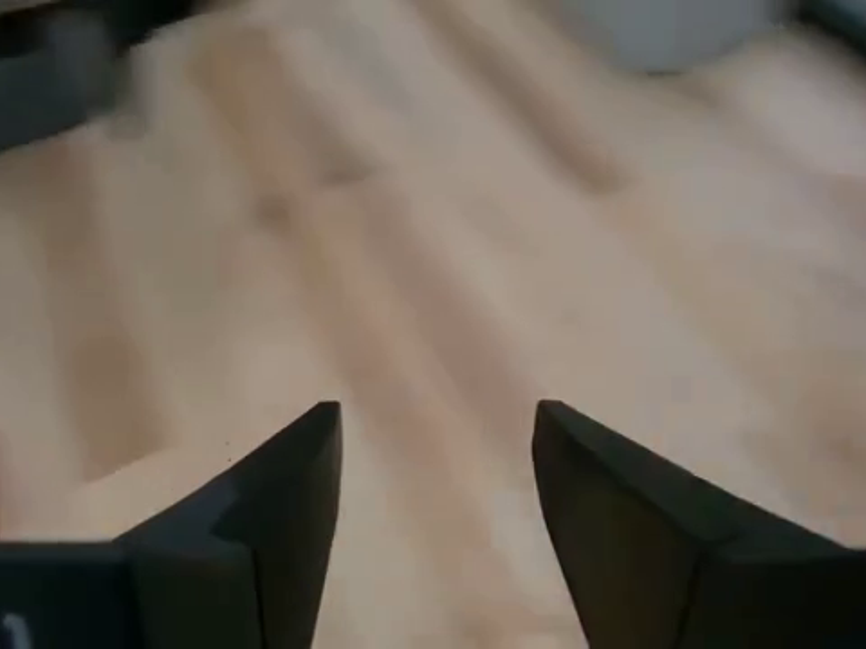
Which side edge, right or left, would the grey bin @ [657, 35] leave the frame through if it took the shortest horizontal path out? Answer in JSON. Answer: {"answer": "right"}
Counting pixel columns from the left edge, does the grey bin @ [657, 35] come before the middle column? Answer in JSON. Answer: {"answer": "no"}
